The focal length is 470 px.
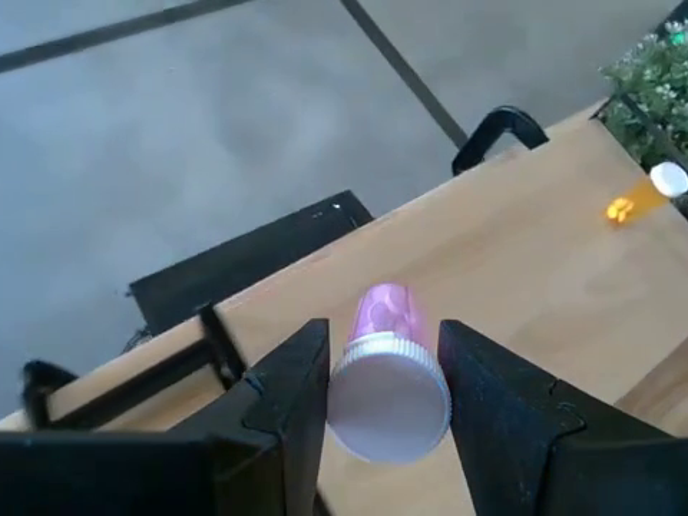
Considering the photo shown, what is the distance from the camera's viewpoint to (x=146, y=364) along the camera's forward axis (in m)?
0.41

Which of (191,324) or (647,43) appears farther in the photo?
(647,43)

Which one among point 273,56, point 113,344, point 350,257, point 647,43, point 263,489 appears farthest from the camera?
point 273,56

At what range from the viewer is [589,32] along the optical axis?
2.09m

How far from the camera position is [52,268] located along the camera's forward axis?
50.17 inches

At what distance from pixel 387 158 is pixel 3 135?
1191 mm

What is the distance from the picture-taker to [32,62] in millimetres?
1509

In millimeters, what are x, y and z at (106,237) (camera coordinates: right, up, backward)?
(-681, 59, -1334)

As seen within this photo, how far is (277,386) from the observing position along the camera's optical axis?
71 millimetres

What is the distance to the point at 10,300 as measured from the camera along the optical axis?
1.23m

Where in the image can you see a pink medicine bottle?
[386, 310]

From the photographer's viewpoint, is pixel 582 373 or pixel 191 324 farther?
pixel 191 324

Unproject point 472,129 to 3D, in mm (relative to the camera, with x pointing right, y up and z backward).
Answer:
(478, 478, -1725)

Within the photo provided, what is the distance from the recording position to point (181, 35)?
166.4 centimetres

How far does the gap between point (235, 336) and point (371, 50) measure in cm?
174.0

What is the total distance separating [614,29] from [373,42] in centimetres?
120.2

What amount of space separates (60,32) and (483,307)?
1.81m

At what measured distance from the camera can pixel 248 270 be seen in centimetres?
83.6
